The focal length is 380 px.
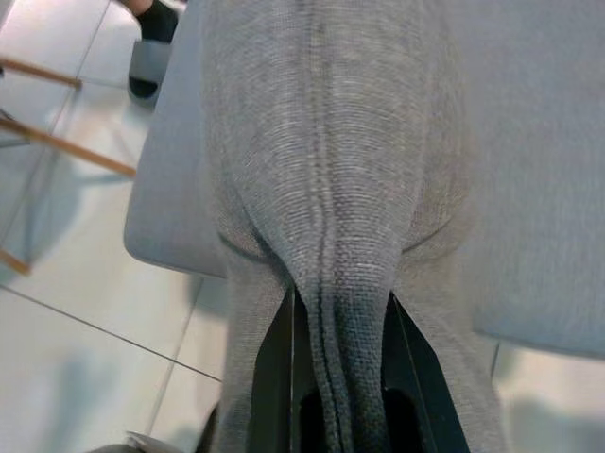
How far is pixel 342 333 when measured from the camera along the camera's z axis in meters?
0.071

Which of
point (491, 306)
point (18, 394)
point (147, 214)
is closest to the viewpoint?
point (491, 306)

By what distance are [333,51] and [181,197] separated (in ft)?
1.284

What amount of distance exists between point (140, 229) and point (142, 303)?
482mm

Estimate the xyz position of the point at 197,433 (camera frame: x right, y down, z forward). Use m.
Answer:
(-0.208, 0.429, 0.779)

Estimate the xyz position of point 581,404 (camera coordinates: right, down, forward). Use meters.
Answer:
(0.436, 0.280, 0.591)

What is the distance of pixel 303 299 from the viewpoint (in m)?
0.075

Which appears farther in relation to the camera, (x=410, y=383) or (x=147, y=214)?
(x=147, y=214)

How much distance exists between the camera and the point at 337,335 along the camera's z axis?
0.071 m

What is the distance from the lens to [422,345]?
0.236 ft

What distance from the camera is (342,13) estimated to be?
9.1cm

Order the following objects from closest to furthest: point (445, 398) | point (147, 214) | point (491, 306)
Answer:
point (445, 398) → point (491, 306) → point (147, 214)

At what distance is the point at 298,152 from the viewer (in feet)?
0.264

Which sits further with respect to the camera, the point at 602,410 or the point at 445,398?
the point at 602,410

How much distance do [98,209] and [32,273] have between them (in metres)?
0.232

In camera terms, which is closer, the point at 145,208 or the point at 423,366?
the point at 423,366

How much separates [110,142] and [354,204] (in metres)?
1.079

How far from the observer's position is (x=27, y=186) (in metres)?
1.032

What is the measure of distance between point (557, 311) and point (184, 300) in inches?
28.25

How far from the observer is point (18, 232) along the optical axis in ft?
3.287

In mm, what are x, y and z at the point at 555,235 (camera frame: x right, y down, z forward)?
(210, 10, 313)

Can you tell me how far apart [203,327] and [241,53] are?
2.612ft

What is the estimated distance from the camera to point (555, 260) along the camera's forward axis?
12.21 inches
